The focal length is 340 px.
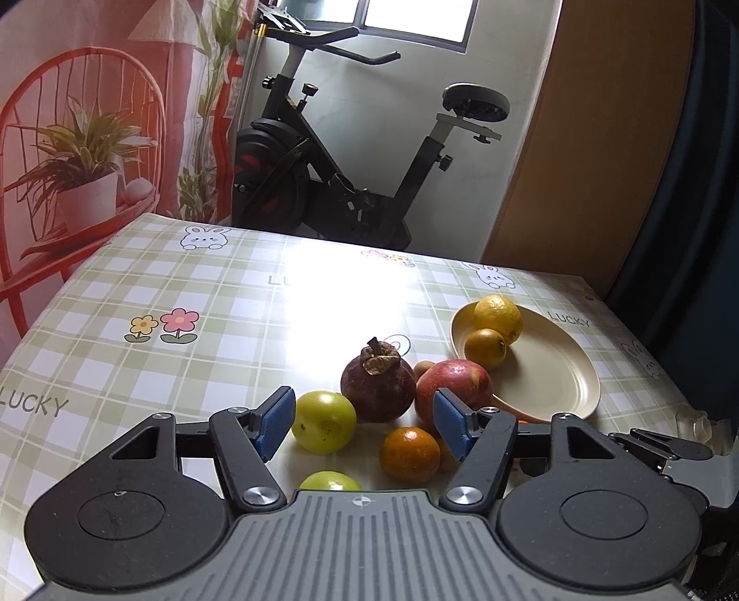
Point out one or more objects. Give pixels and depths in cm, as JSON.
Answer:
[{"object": "darker orange mandarin", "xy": [410, 455], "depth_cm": 21.6}]

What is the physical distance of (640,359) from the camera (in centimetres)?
43.3

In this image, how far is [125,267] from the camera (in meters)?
0.365

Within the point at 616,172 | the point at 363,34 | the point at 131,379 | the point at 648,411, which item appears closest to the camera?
the point at 131,379

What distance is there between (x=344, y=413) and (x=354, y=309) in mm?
181

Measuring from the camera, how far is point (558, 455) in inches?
2.77

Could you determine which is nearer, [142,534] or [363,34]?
[142,534]

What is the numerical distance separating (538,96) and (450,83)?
0.670m

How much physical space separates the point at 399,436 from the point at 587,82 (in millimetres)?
717

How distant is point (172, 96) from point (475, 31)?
1.060 meters

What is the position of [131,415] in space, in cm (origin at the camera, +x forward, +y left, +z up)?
(21.9, 18.2, -8.1)

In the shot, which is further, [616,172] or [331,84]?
[331,84]

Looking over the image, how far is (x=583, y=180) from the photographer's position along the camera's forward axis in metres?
0.565

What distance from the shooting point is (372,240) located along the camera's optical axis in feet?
3.832

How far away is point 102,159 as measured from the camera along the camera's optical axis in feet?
1.451

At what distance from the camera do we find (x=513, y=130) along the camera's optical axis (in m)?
1.078

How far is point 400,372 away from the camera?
9.95 inches

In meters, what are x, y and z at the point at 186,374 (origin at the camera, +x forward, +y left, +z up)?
(0.269, 0.153, -0.054)
